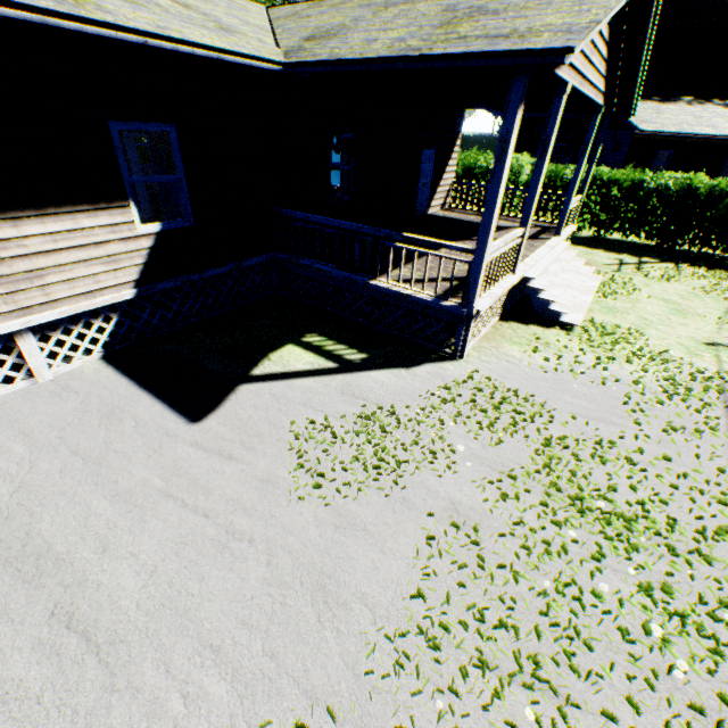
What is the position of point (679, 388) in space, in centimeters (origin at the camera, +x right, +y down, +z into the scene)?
(567, 44, 654)

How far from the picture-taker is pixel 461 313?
6.39m

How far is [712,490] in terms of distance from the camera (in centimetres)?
461

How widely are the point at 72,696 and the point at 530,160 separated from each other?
21.3 meters

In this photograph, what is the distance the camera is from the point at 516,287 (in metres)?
8.72

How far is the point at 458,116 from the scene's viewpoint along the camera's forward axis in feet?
45.3

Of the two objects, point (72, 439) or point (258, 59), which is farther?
point (258, 59)

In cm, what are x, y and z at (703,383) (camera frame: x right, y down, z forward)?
(626, 37, 671)

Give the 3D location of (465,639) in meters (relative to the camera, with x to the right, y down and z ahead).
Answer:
(0.87, 2.35, 3.11)

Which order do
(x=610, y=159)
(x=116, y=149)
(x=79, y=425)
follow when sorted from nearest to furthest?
(x=79, y=425) → (x=116, y=149) → (x=610, y=159)

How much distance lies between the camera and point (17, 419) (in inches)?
199

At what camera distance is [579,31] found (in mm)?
4148

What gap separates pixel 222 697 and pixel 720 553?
5.03m

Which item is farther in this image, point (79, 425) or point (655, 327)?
point (655, 327)

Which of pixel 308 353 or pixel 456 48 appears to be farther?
pixel 308 353

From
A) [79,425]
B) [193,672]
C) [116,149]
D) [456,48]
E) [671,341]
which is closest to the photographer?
[193,672]

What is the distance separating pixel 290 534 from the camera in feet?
12.6

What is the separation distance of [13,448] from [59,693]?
10.6ft

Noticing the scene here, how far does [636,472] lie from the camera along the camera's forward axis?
4.72 metres

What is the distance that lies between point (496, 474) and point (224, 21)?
9.21 meters

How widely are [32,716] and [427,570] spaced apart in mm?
3174

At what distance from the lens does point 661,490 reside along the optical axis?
4.56 metres

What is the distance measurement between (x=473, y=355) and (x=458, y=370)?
2.29 ft
